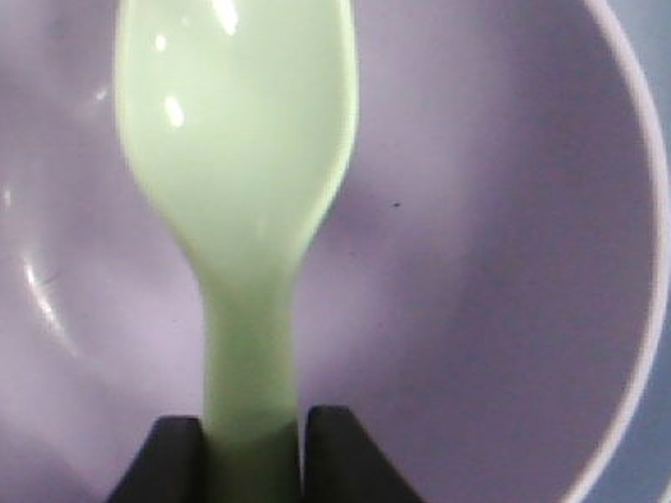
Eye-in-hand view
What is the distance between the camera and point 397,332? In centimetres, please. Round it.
18 cm
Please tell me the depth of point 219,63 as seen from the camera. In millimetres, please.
116 mm
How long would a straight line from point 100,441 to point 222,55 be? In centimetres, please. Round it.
8 cm
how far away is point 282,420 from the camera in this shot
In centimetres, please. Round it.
11 cm
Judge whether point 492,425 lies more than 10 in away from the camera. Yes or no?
no
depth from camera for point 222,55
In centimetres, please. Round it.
12 cm
